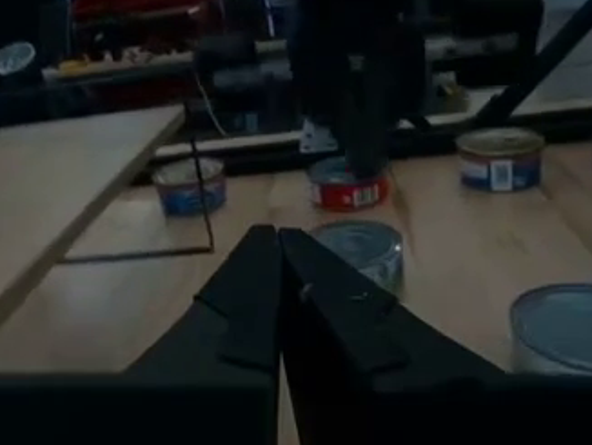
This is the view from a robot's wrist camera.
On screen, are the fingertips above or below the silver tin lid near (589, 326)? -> above
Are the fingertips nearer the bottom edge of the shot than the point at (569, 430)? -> no
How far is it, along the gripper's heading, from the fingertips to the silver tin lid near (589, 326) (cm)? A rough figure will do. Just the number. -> 18
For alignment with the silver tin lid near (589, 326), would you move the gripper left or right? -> right
